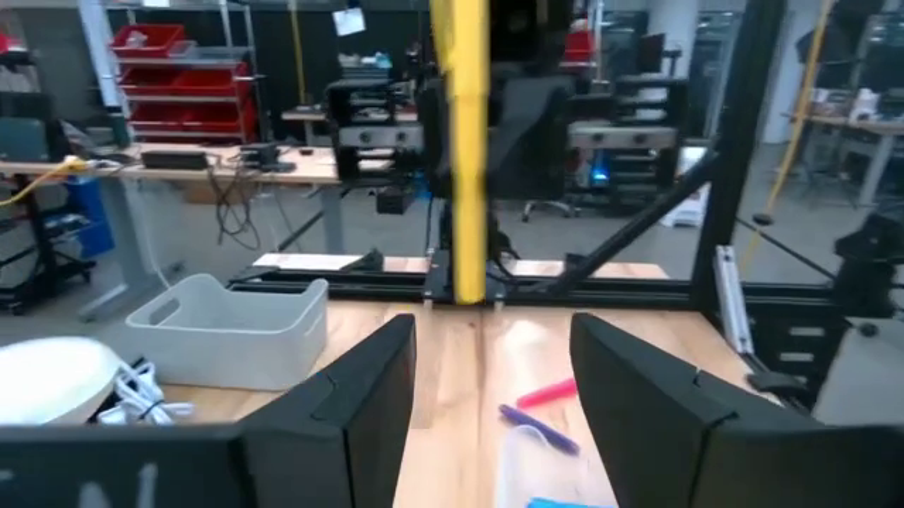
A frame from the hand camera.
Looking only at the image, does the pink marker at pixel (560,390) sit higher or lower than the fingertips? Lower
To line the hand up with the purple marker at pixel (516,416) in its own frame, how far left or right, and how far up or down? Right by 5.2 centimetres and down by 26.5 centimetres
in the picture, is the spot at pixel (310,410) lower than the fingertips Yes
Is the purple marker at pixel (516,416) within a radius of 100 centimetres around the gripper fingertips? Yes
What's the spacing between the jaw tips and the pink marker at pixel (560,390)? 44.3 centimetres
